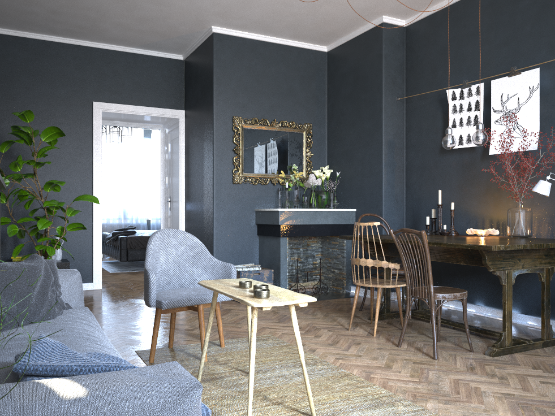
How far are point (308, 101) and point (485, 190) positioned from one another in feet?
8.28

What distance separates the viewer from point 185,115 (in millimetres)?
6589

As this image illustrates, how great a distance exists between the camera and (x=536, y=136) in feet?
13.0

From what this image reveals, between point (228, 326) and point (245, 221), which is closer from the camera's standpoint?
point (228, 326)

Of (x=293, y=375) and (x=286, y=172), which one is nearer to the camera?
(x=293, y=375)

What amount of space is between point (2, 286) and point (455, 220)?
3953mm

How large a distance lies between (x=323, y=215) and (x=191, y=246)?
2379mm

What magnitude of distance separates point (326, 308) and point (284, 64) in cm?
298

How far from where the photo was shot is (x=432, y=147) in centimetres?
509

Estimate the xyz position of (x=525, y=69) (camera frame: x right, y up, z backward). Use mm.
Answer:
(2054, 1144, -4159)

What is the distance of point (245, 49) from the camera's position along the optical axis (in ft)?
19.1

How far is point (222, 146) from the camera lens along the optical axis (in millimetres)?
5667

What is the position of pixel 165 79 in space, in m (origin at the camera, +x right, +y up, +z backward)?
(-1.45, 1.67, -6.53)

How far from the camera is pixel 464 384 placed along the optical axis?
267 centimetres

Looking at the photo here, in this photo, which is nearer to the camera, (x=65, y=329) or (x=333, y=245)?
(x=65, y=329)

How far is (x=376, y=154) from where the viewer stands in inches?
213

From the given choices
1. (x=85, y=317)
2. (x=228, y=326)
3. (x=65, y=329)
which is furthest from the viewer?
(x=228, y=326)

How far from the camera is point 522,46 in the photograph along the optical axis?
4.19 m

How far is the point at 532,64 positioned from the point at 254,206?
10.3 ft

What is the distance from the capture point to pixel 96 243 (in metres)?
6.08

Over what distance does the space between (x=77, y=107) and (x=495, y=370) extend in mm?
5287

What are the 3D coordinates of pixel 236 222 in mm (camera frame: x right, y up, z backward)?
(-465, -172, -5733)

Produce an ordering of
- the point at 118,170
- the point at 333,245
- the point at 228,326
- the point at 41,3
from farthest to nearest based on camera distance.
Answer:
the point at 118,170 > the point at 333,245 > the point at 41,3 > the point at 228,326
